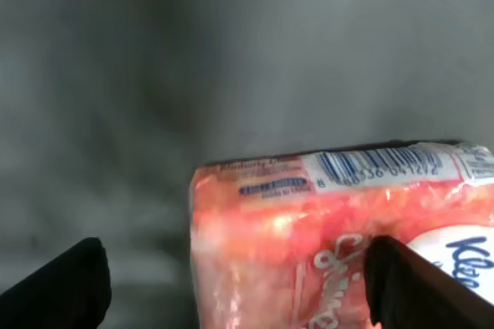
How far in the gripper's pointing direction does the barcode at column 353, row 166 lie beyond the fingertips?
0.005 m
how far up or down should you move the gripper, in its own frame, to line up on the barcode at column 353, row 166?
0.022 m up
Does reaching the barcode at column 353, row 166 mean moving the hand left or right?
right
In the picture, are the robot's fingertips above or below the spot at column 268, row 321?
above
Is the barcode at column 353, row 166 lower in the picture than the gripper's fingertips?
no
